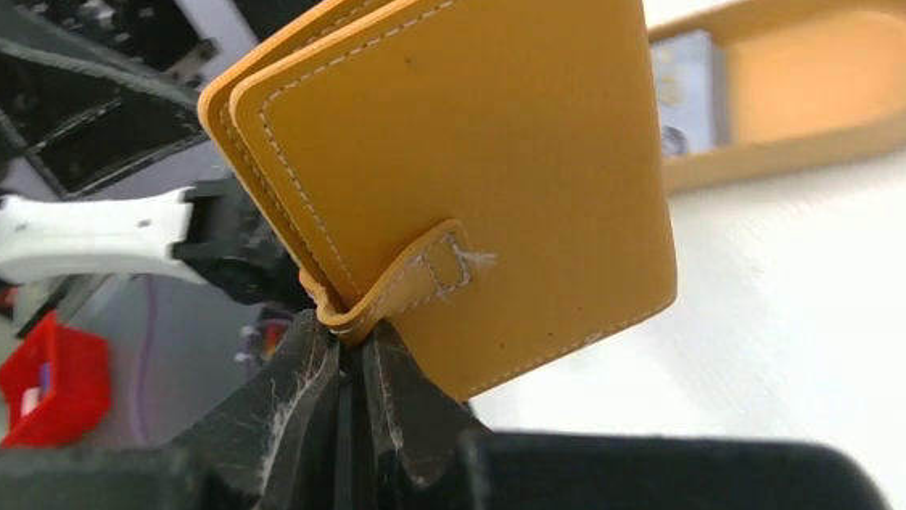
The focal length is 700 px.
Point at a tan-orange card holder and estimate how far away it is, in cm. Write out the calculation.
Location: (433, 123)
Edge pixels: (290, 249), (651, 69)
Apparent span = √((651 - 290)² + (249 - 69)²) = 403 px
Actual span ≈ 7.0 cm
Depth = focal length · actual span / apparent span = 700 · 7.0 / 403 = 12.2 cm
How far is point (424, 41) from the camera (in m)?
0.108
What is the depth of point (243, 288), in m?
0.540
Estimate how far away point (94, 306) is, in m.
0.933
